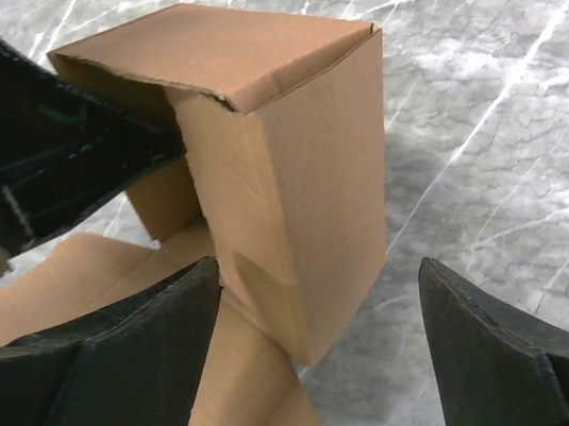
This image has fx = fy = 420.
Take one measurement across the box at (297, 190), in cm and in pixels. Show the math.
True span ≈ 13.8 cm
Edges: (192, 5), (361, 302)
Apparent span = √((361 - 192)² + (302 - 5)²) = 342 px
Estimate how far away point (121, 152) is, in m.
0.176
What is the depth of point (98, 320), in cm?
8.8
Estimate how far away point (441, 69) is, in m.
0.230
